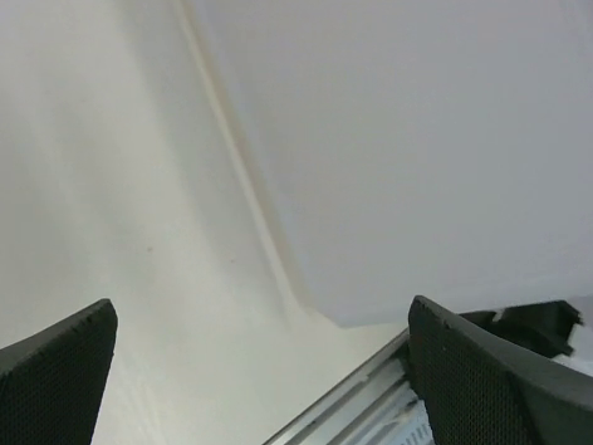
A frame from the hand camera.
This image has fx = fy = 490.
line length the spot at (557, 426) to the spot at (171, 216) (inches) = 15.7
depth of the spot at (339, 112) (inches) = 15.3
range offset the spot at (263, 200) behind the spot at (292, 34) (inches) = 4.5
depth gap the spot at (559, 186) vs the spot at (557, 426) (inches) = 8.8
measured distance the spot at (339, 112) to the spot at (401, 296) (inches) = 6.0
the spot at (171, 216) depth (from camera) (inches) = 17.4
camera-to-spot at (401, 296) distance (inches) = 15.8
